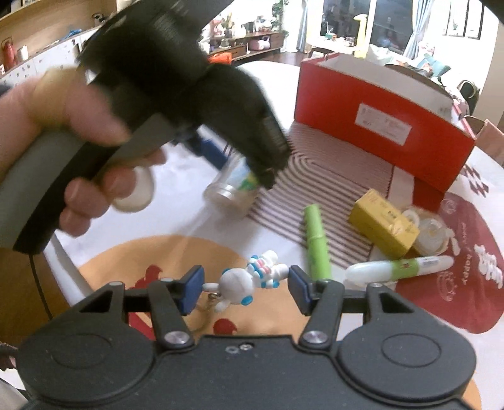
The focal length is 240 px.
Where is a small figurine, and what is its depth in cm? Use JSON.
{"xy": [235, 288], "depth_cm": 12.8}
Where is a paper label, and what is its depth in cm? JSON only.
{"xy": [370, 118], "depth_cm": 27.9}
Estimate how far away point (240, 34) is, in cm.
275.5
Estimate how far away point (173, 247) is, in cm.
20.8
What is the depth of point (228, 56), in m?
2.420
